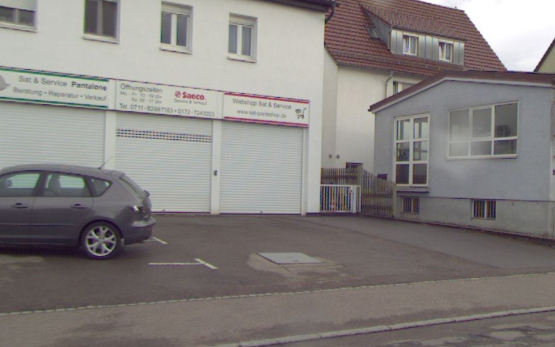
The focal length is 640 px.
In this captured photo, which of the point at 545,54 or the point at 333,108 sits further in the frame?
the point at 545,54

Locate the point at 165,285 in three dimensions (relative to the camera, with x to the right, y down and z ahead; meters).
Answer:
(-1.51, 1.47, 8.81)

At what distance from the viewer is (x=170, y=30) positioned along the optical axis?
18990 mm

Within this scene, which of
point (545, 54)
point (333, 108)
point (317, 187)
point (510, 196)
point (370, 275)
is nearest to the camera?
point (370, 275)

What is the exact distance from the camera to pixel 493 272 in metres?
10.4

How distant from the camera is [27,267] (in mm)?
9445

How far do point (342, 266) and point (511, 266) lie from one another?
322 centimetres

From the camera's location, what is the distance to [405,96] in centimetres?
2469

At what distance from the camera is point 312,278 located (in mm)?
9506

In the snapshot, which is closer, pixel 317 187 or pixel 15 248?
pixel 15 248

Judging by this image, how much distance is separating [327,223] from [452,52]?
68.1ft

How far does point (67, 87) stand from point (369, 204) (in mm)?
10094

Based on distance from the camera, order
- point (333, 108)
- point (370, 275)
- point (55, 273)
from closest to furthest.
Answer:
point (55, 273) < point (370, 275) < point (333, 108)

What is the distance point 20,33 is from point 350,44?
665 inches

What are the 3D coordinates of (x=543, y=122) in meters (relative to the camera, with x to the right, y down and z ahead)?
(8.05, -1.50, 18.76)

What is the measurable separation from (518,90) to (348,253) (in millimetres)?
10881

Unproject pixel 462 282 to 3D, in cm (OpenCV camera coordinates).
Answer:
(284, 160, 954)

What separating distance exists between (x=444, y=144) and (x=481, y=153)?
1.90 metres

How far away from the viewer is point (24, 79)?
17.0m

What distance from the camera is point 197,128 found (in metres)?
19.4

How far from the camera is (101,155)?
59.3ft

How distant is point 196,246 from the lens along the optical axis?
11.6 metres

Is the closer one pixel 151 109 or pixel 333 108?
pixel 151 109
